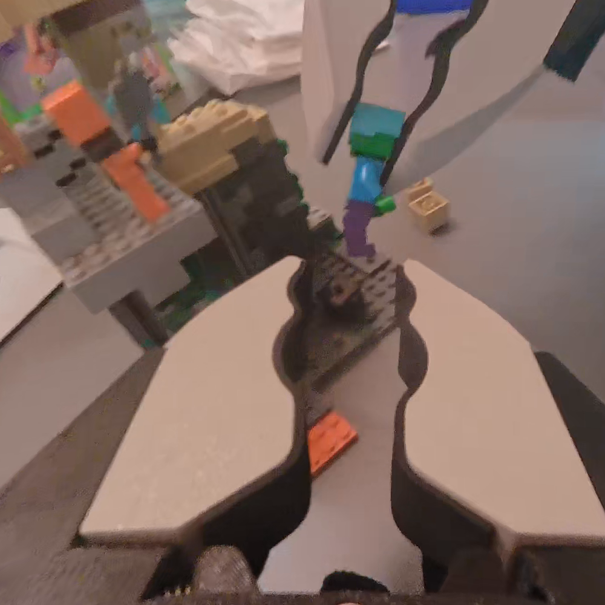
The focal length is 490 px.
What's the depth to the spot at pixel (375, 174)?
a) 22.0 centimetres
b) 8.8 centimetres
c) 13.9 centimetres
c) 13.9 centimetres
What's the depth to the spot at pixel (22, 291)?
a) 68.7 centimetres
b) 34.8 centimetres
b) 34.8 centimetres
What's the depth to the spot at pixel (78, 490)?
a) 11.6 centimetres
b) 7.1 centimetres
b) 7.1 centimetres
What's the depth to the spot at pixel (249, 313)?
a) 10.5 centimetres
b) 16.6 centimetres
a) 10.5 centimetres
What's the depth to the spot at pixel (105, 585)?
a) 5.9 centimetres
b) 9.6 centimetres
a) 5.9 centimetres
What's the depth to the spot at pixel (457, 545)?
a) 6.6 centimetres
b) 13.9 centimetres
a) 6.6 centimetres
